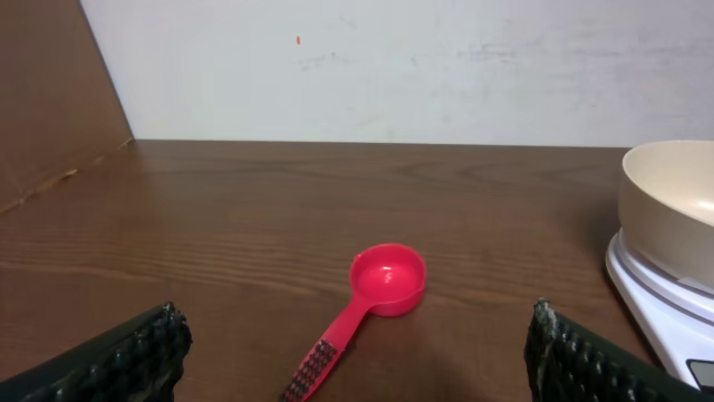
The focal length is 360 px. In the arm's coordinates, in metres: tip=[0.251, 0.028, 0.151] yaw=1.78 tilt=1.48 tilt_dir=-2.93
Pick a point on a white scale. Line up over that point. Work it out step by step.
White scale: pixel (671, 305)
Going straight down, the gripper lands: below the image
Error right in the image ≈ 0.227 m
Error up in the image ≈ 0.125 m
Image right, in the arm's axes = (cos(yaw), sin(yaw)) = (cos(1.78), sin(1.78)) = (-0.208, 0.978)
Image up, in the arm's axes = (-sin(yaw), cos(yaw)) = (-0.978, -0.208)
Move = error right * image right + error up * image up = 0.227 * (-0.208, 0.978) + 0.125 * (-0.978, -0.208) = (-0.169, 0.196) m
Target = tip + move = (0.251, 0.028) + (-0.169, 0.196) = (0.082, 0.224) m
Distance to move = sqrt((-0.169)^2 + 0.196^2) = 0.259 m
Lined up before moving (within 0.02 m)? 0.259 >= 0.02, so no
